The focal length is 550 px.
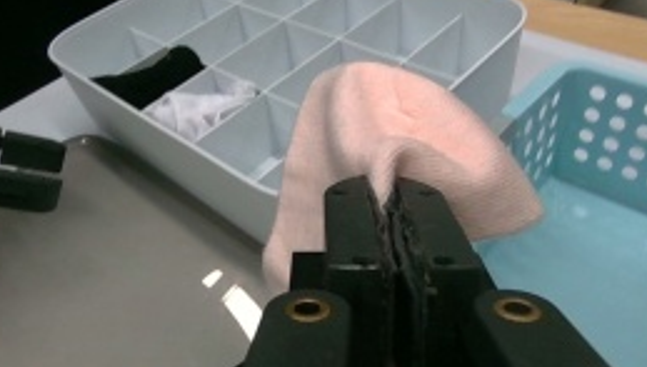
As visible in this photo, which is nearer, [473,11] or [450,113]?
[450,113]

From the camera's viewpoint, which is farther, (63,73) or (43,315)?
(63,73)

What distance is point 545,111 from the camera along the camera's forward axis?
30.8cm

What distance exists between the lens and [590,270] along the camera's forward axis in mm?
304

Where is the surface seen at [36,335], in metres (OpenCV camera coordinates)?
(-0.175, 0.093, 0.332)

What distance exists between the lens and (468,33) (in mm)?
419

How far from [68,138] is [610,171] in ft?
1.371

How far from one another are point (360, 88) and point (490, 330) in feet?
0.357

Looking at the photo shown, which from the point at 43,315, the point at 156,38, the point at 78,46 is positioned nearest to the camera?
the point at 43,315

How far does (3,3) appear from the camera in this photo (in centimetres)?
107.2

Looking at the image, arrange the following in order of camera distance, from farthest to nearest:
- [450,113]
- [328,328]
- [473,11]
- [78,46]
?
[78,46] > [473,11] > [450,113] > [328,328]

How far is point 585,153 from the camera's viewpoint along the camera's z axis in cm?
33.7

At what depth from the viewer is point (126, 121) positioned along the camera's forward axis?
1.249 ft

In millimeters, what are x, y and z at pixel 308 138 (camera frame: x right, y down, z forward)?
(-4, -13, 164)

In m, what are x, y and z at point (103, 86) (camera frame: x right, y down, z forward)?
(-0.161, -0.072, 0.401)

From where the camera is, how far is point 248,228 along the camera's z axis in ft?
1.136

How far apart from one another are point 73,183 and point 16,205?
0.090 m

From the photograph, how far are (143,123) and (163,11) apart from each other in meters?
0.193

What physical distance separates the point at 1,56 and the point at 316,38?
946 mm

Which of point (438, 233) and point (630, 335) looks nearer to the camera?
point (438, 233)

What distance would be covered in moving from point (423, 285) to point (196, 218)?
1.055 ft

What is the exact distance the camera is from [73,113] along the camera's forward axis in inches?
19.71

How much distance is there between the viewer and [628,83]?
0.294 metres
